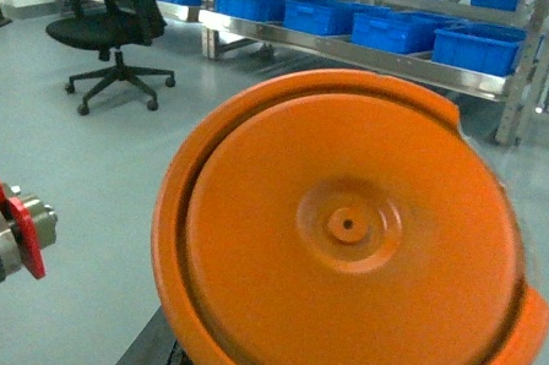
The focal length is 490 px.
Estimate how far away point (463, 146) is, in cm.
6.7
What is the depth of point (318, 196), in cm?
6.6
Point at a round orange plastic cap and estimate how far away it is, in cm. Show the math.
Pixel: (347, 252)
Edges: (170, 325), (509, 202)
Span in pixels = √((509 - 170)² + (325 - 202)²) = 361 px
Actual span ≈ 4.9 cm
Depth = focal length · actual span / span in pixels = 490 · 4.9 / 361 = 6.7 cm
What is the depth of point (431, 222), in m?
0.066
